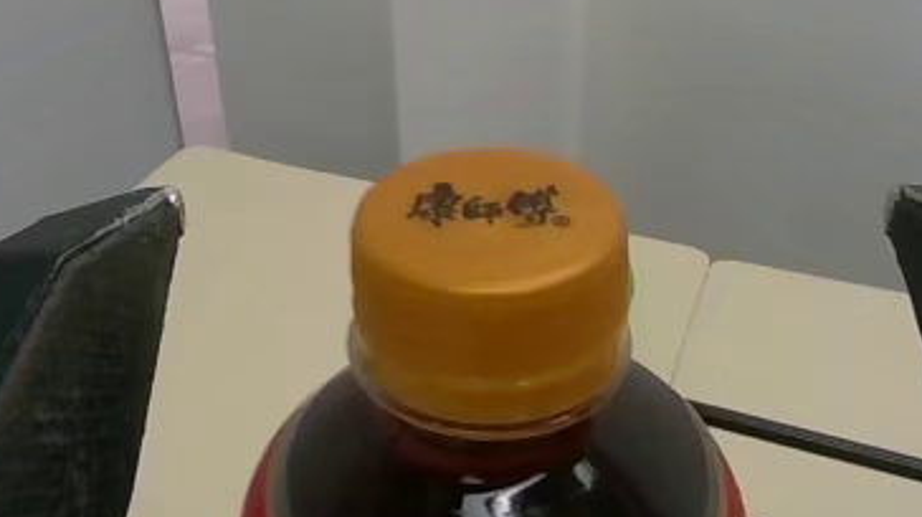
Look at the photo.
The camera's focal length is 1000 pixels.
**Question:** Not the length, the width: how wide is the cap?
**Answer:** 2.4cm.

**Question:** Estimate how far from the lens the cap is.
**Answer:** 8.1cm.

